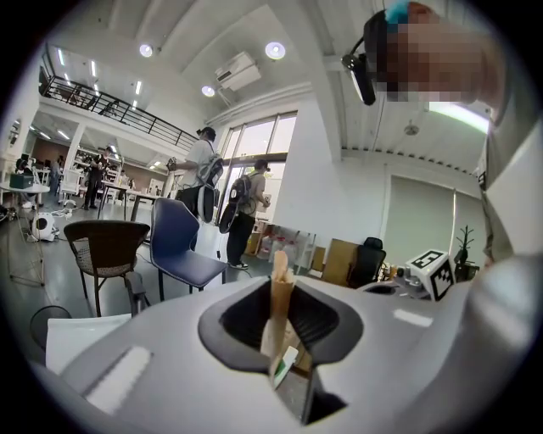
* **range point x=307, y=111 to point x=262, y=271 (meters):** 4.1
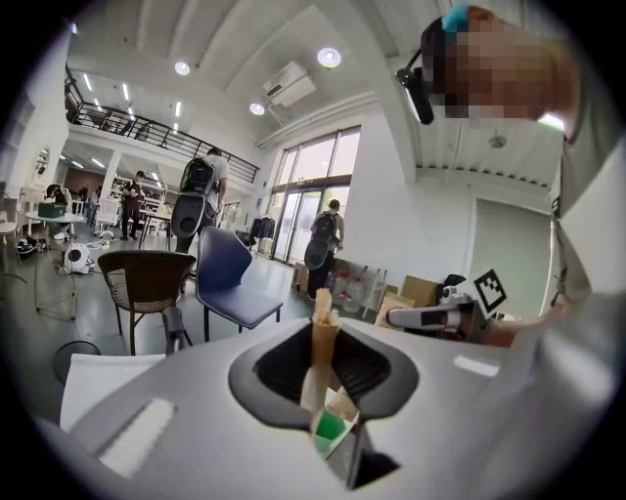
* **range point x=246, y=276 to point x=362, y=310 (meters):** 2.1
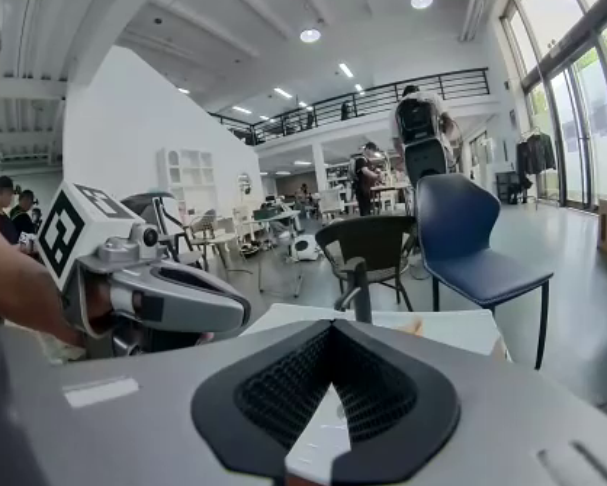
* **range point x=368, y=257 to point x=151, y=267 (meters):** 0.9
